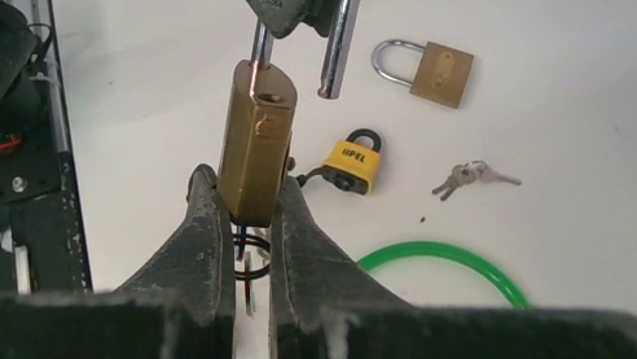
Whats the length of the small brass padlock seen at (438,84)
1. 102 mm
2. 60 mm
1.
